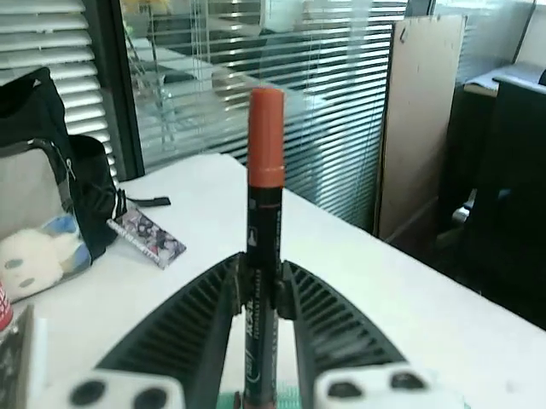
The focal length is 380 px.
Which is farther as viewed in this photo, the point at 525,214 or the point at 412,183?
the point at 412,183

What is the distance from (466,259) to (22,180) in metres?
0.718

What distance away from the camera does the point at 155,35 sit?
626 mm

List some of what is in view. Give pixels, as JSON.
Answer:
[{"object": "marker", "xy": [263, 205]}]

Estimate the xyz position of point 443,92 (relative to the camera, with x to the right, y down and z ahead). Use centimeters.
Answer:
(47.8, -33.4, 114.6)

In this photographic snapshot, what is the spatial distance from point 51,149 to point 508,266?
712 millimetres

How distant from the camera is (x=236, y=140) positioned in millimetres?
803

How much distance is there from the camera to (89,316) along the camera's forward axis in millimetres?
420

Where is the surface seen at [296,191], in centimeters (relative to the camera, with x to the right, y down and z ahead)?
(3.7, -3.4, 97.5)

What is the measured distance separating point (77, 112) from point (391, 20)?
2.472 ft

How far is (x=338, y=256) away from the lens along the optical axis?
1.704ft

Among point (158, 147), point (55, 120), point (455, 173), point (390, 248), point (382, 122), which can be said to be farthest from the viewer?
point (455, 173)

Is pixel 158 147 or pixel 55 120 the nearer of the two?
pixel 55 120

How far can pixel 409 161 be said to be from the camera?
3.676 feet

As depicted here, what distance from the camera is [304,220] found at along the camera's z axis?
0.585m

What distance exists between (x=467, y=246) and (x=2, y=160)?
72.8 cm

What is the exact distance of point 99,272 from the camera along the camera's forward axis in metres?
0.476

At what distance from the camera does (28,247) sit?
41.0cm
